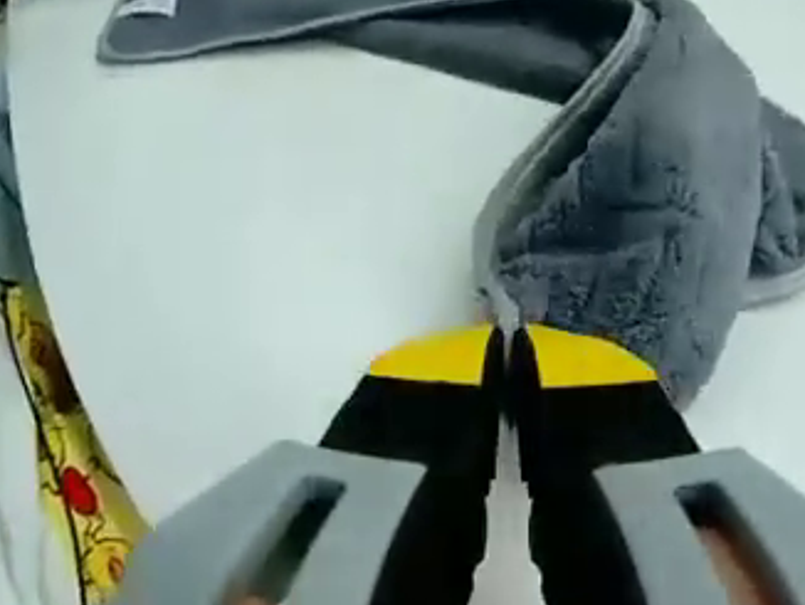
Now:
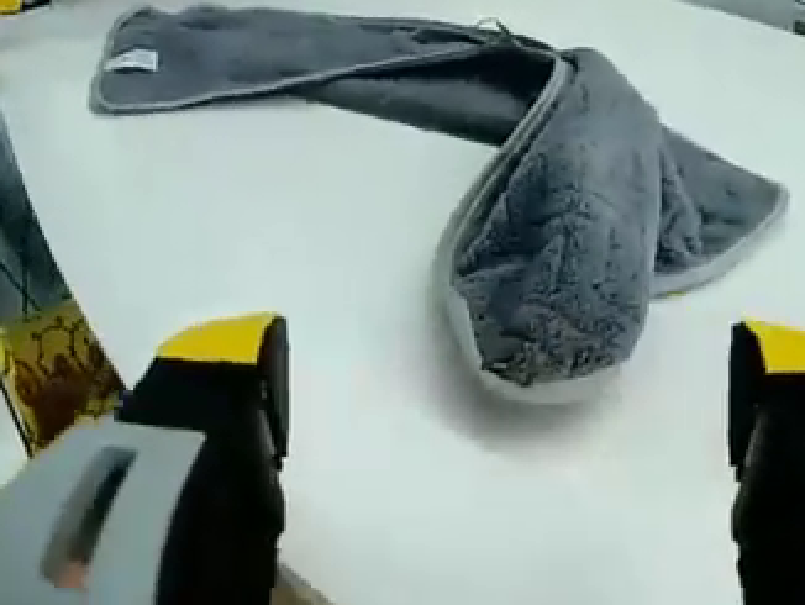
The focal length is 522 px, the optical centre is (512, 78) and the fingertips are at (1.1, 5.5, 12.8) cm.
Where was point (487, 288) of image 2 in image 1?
[544, 278]
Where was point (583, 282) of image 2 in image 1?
[670, 283]
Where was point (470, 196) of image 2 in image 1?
[521, 162]
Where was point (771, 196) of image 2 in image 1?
out of view
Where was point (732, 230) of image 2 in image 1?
out of view
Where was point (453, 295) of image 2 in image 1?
[494, 280]
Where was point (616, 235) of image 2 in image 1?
[711, 226]
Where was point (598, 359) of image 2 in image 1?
[679, 378]
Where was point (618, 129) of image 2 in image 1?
[714, 93]
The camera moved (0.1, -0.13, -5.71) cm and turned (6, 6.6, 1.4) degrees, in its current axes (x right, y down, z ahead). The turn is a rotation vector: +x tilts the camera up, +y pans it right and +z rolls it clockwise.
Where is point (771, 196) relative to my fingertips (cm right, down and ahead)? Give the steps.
Match in image 1: out of view, so can't triangulate
Depth by eye ≈ 32.3 cm
Right of the camera ≈ 17.9 cm
Down from the camera ≈ 8.1 cm
Offset = (right, down, depth) - fingertips = (17.9, 8.1, 32.3) - (1.1, 5.5, 12.8) = (16.8, 2.6, 19.5) cm
Between the fingers? no
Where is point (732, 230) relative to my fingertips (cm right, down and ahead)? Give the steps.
Match in image 1: out of view, so can't triangulate
Depth by eye ≈ 28.2 cm
Right of the camera ≈ 13.1 cm
Down from the camera ≈ 9.1 cm
Offset = (right, down, depth) - fingertips = (13.1, 9.1, 28.2) - (1.1, 5.5, 12.8) = (12.0, 3.6, 15.4) cm
Between the fingers? no
